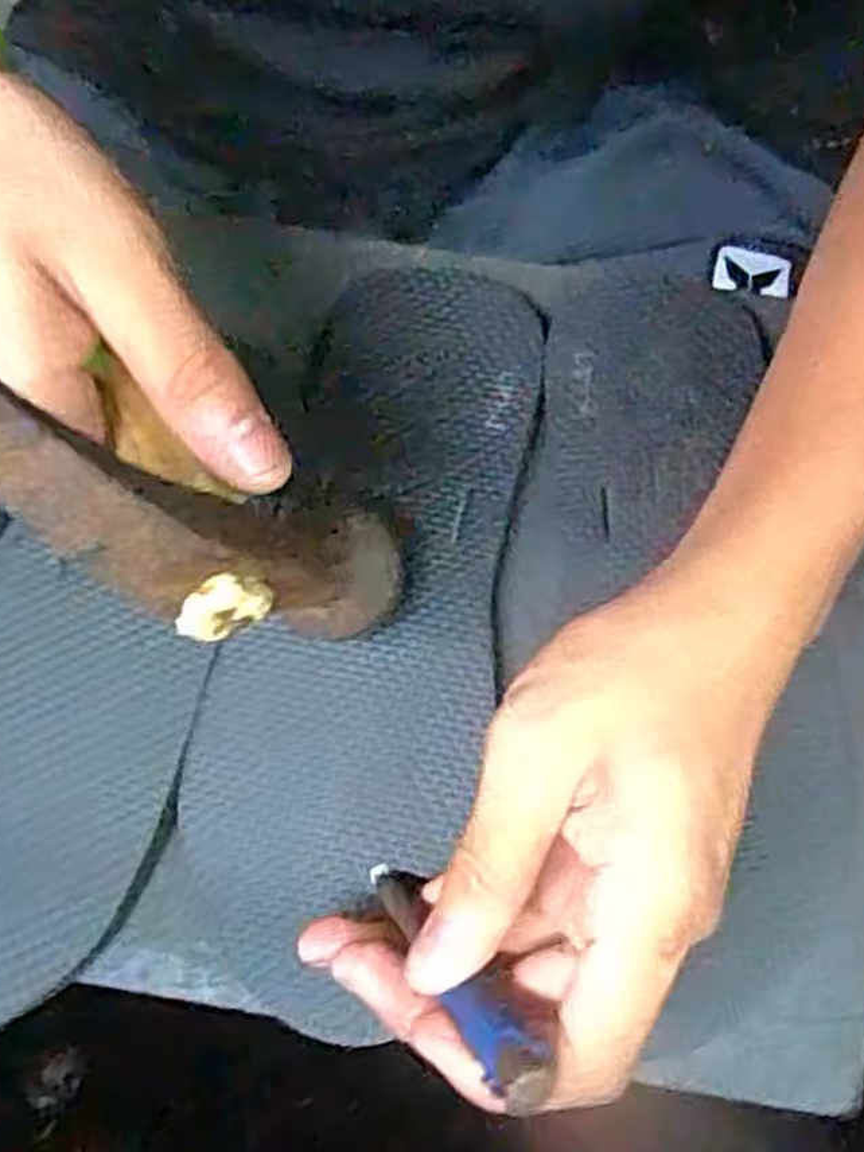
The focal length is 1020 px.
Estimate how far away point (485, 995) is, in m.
0.258
